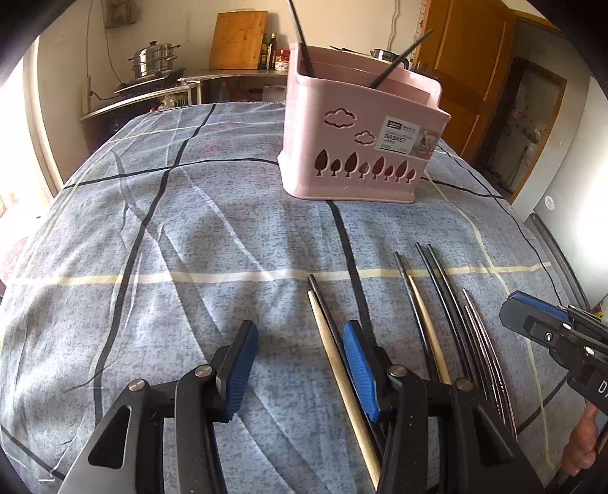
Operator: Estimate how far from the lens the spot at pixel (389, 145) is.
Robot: That's 17.7 cm.
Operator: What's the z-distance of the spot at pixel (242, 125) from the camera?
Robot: 30.9 cm.
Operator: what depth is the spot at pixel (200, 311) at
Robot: Maybe 12.6 cm.
